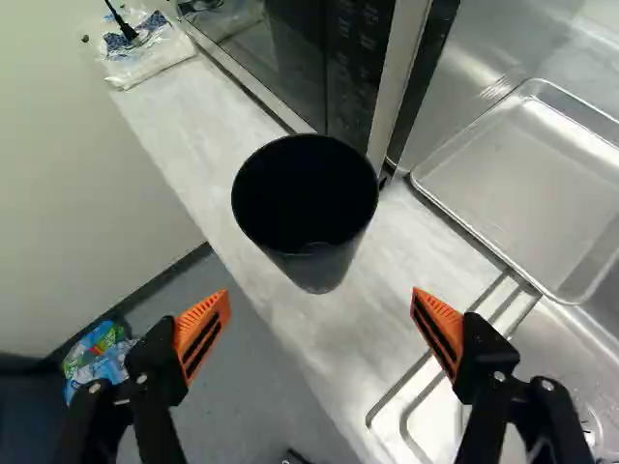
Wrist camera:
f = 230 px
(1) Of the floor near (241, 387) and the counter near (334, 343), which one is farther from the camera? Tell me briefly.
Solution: That would be the floor.
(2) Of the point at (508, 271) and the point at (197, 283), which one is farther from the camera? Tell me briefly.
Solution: That would be the point at (197, 283).
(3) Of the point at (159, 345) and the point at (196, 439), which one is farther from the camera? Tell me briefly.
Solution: That would be the point at (196, 439).
